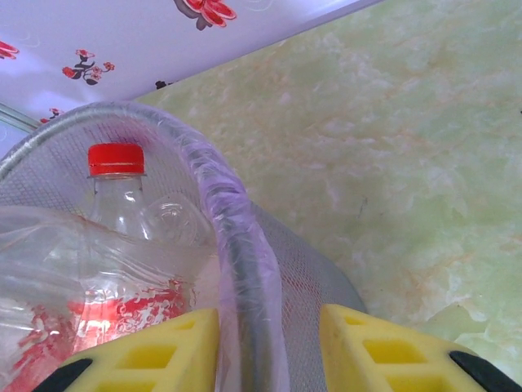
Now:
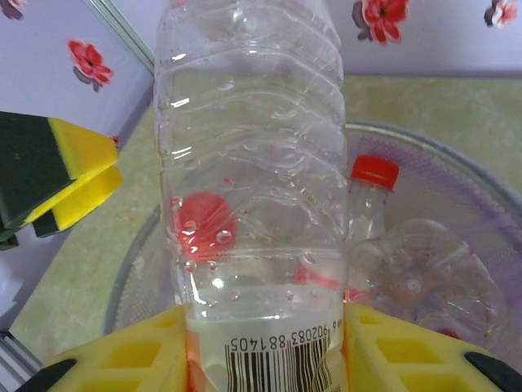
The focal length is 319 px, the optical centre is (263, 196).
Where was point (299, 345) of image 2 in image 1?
moved
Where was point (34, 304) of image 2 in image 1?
out of view
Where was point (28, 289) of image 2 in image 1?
out of view
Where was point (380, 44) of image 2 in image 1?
[220, 26]
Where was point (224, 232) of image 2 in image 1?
moved
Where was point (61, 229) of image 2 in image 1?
out of view
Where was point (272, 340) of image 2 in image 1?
moved
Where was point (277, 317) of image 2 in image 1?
moved
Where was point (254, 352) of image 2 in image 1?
moved
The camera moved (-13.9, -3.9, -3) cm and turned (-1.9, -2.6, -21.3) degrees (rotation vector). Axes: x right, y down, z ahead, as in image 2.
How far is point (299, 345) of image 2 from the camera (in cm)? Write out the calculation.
Match in image 1: it moved, so can't triangulate
Estimated depth ≈ 6.4 cm
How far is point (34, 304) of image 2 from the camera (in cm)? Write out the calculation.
Match in image 1: out of view, so can't triangulate
Estimated depth ≈ 65.0 cm
